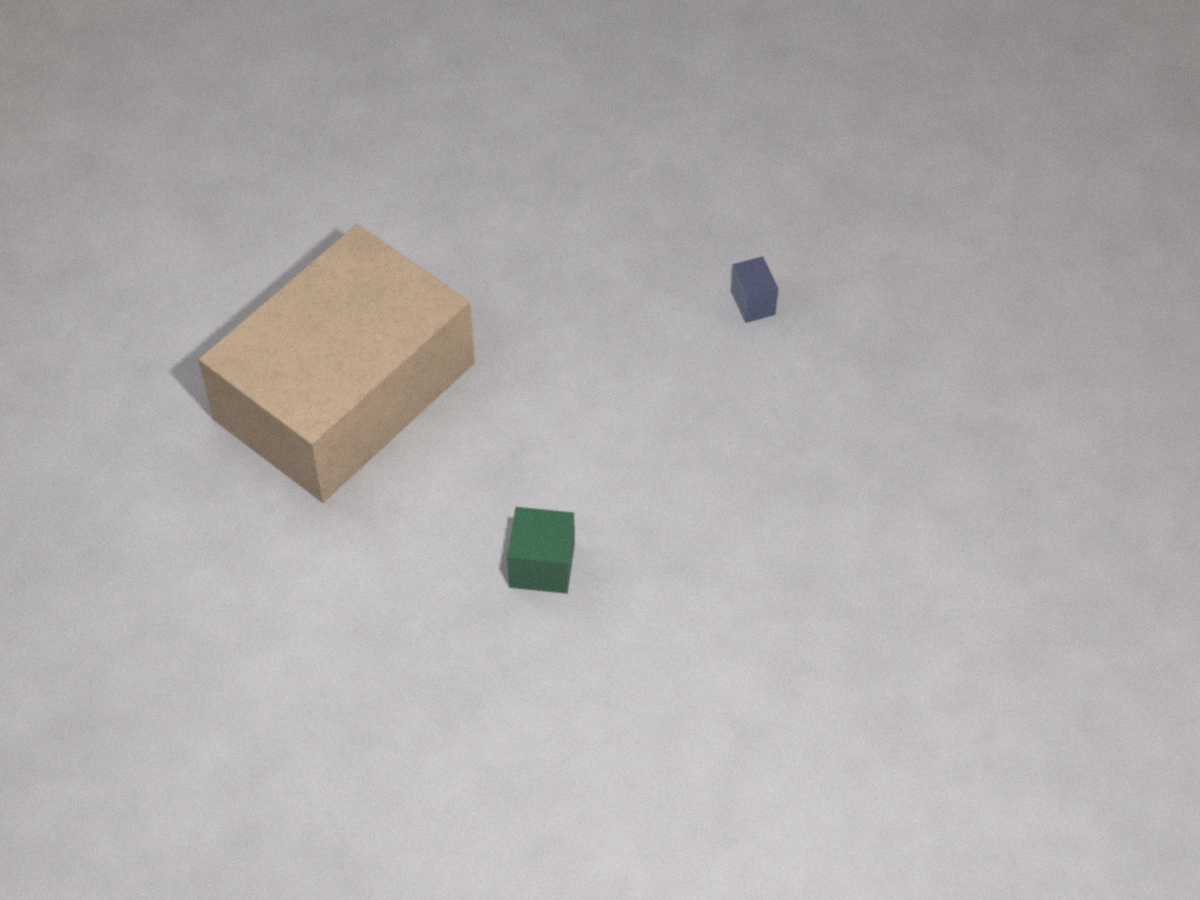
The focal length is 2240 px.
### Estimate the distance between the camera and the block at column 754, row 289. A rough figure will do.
roughly 2.1 metres

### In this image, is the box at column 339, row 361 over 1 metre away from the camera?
yes

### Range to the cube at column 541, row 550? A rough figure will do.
roughly 1.9 metres

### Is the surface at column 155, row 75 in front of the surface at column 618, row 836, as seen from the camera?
no

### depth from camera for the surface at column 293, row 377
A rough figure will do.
roughly 1.9 metres

